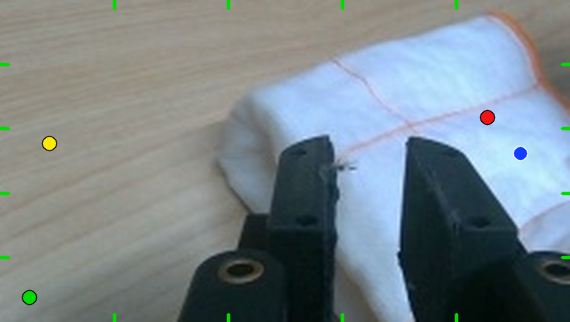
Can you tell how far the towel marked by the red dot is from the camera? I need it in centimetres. 18.6 cm
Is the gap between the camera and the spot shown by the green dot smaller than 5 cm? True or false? false
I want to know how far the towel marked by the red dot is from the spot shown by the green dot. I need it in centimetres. 14.9 cm
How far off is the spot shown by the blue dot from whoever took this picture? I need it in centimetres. 18.1 cm
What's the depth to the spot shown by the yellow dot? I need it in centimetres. 16.3 cm
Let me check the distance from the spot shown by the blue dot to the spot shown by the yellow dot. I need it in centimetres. 14.8 cm
